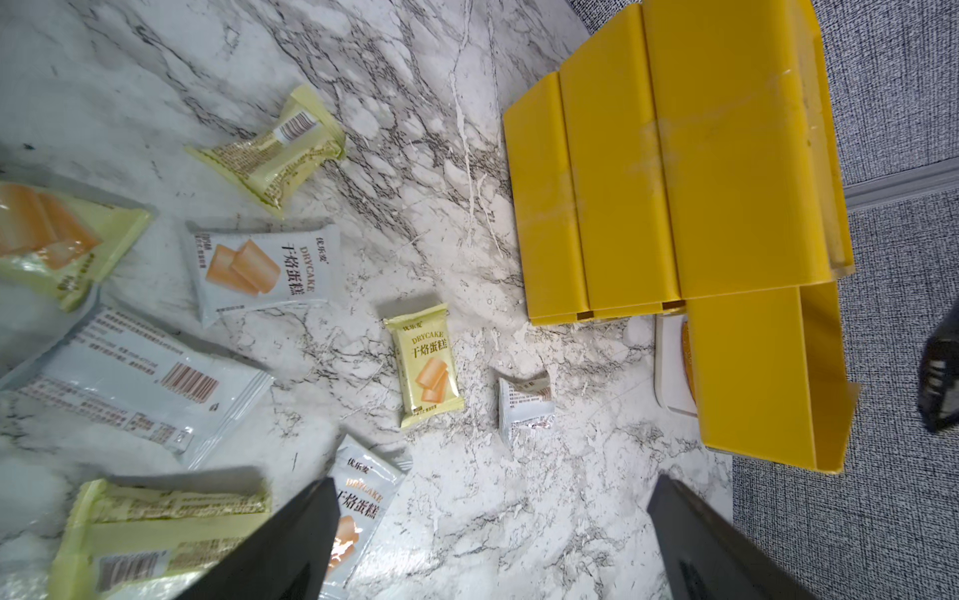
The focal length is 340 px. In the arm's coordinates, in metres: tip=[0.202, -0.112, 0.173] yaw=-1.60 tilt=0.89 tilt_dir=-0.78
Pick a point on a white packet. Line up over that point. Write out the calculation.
White packet: pixel (254, 271)
Spot straight below the gripper: (329, 416)
Error right in the picture ≈ -0.048 m
Error up in the picture ≈ 0.082 m
Picture right, in the arm's axes = (cos(yaw), sin(yaw)) = (cos(-1.60), sin(-1.60)) = (-0.029, -1.000)
Picture up, in the arm's axes = (-sin(yaw), cos(yaw)) = (1.000, -0.029)
Move = error right * picture right + error up * picture up = -0.048 * (-0.029, -1.000) + 0.082 * (1.000, -0.029) = (0.083, 0.046) m
New position = tip + move = (0.202, -0.112) + (0.083, 0.046) = (0.285, -0.066) m
Distance to move = sqrt(0.083^2 + 0.046^2) = 0.095 m
Already lined up (within 0.02 m)? 0.095 >= 0.02, so no
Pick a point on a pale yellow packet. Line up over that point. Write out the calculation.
Pale yellow packet: pixel (267, 163)
Spot straight below the gripper: (329, 416)
Error right in the picture ≈ -0.047 m
Error up in the picture ≈ 0.139 m
Picture right, in the arm's axes = (cos(yaw), sin(yaw)) = (cos(-1.60), sin(-1.60)) = (-0.029, -1.000)
Picture up, in the arm's axes = (-sin(yaw), cos(yaw)) = (1.000, -0.029)
Move = error right * picture right + error up * picture up = -0.047 * (-0.029, -1.000) + 0.139 * (1.000, -0.029) = (0.140, 0.043) m
New position = tip + move = (0.202, -0.112) + (0.140, 0.043) = (0.342, -0.069) m
Distance to move = sqrt(0.140^2 + 0.043^2) = 0.146 m
Already lined up (within 0.02 m)? 0.146 >= 0.02, so no
